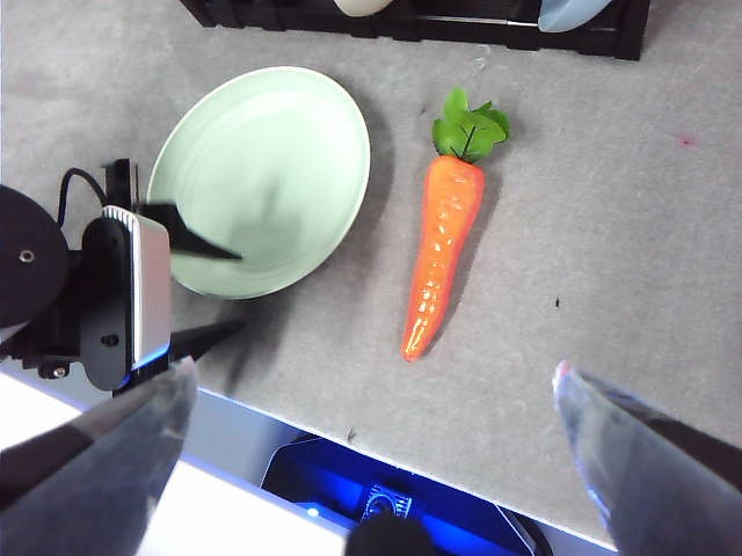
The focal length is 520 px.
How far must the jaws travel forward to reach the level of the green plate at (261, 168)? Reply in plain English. Estimated 0.338 metres.
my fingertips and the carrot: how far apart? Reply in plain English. 0.249 metres away.
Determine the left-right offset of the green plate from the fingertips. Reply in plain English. Probably 0.101 metres to the left.
